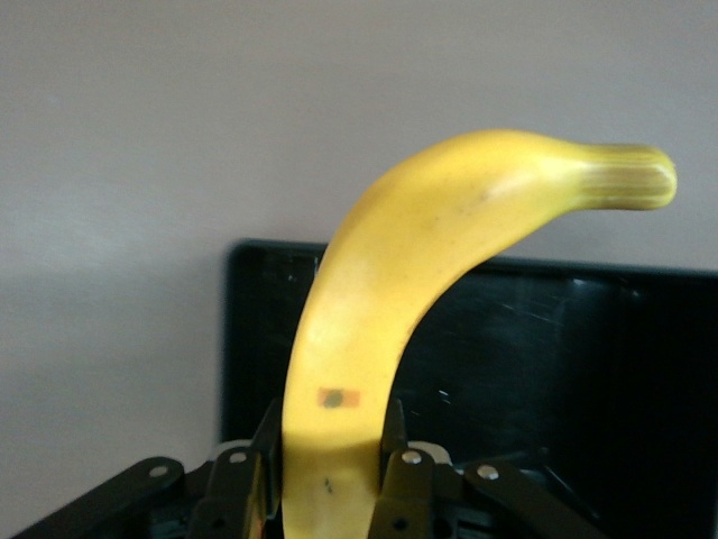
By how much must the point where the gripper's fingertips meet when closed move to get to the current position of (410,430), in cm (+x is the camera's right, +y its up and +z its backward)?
(4.9, -6.6, -19.2)

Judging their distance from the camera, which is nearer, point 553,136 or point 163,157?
point 163,157

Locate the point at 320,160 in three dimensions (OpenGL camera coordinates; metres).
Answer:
(-0.032, 0.088, -0.333)

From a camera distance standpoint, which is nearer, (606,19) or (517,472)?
(517,472)

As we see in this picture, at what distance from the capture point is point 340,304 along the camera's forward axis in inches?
4.79

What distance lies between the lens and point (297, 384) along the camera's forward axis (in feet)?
0.413

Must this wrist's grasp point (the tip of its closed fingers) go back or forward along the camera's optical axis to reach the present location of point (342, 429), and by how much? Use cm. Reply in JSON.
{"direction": "back", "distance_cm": 3.8}

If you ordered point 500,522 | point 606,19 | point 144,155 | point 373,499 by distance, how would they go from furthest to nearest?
point 606,19 > point 144,155 > point 373,499 > point 500,522

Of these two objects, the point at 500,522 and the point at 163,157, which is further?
the point at 163,157

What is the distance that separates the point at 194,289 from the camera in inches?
13.12

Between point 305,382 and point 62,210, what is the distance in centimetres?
29.5

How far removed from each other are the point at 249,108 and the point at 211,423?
24.6cm

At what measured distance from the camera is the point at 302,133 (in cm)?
33.1

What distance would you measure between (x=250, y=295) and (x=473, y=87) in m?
0.239

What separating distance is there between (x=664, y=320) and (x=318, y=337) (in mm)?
321

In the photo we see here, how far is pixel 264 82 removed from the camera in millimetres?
325

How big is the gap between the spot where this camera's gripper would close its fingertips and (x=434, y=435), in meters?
0.219

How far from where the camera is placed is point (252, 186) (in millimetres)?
331

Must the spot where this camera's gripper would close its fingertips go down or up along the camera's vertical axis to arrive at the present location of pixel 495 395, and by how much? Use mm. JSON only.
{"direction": "down", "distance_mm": 39}

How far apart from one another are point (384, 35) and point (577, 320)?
0.910ft

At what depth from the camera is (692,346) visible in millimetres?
305

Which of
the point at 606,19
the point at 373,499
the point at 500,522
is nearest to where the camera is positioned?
the point at 500,522

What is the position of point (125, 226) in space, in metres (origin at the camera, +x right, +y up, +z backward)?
(-0.179, 0.036, -0.325)

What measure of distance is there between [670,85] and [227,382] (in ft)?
1.420

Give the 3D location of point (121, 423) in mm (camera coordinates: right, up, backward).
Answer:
(-188, -117, -337)

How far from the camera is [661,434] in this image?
12.79 inches

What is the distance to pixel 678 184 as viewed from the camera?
36.2cm
